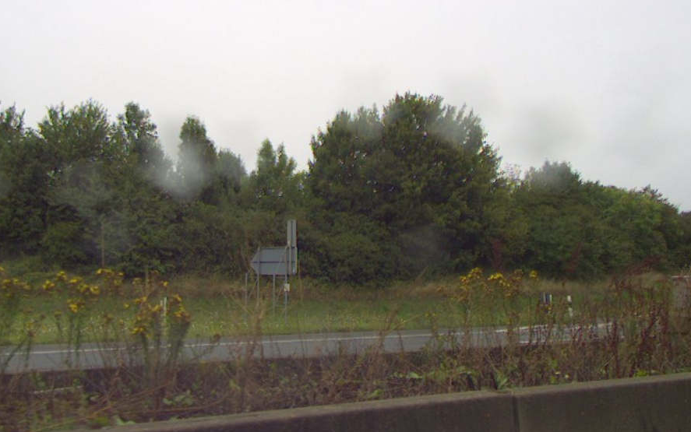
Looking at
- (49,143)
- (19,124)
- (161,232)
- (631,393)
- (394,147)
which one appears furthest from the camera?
(19,124)

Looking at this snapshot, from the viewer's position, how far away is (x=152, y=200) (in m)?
45.3

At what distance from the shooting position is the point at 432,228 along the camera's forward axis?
4735cm

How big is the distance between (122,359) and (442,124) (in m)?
46.5

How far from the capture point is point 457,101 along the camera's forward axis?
171 ft

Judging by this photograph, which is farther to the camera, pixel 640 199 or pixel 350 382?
pixel 640 199

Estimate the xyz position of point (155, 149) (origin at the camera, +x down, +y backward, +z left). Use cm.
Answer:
(-430, -4985, 1261)

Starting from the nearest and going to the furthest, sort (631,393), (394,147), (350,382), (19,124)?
(631,393) → (350,382) → (394,147) → (19,124)

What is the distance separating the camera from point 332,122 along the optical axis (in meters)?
50.2

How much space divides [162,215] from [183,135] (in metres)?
7.29

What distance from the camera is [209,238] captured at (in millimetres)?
45439

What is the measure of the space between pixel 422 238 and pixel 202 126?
15.6m

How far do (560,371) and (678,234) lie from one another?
54.5 m

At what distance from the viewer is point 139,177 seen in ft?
147

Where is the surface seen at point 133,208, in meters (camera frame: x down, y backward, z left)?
(-0.44, -43.66, 12.38)

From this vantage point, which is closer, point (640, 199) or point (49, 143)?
point (49, 143)

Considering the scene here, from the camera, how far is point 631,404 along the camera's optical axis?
4.72 metres

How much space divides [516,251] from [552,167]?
8566 mm

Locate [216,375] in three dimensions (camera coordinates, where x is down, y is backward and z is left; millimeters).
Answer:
(1040, -5095, 872)

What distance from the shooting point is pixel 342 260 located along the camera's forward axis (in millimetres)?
44725

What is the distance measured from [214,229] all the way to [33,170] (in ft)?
38.8

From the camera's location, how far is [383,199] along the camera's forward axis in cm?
4687
